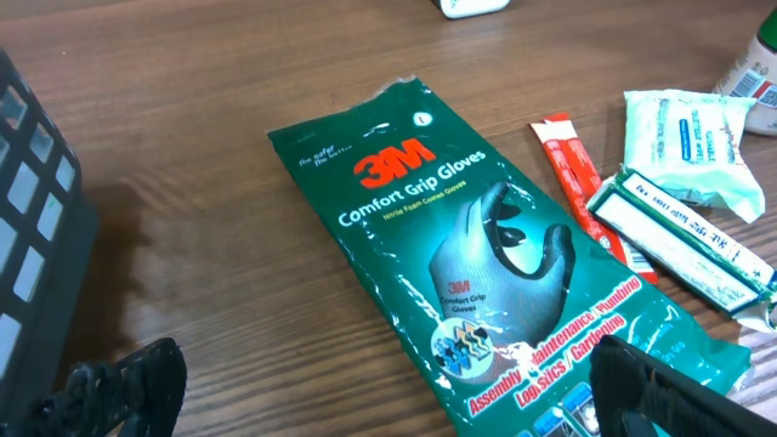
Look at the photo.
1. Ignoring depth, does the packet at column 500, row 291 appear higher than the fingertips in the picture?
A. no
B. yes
B
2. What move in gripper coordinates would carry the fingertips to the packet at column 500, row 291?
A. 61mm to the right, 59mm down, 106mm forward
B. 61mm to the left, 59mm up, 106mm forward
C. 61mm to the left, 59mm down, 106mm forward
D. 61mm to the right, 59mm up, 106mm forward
A
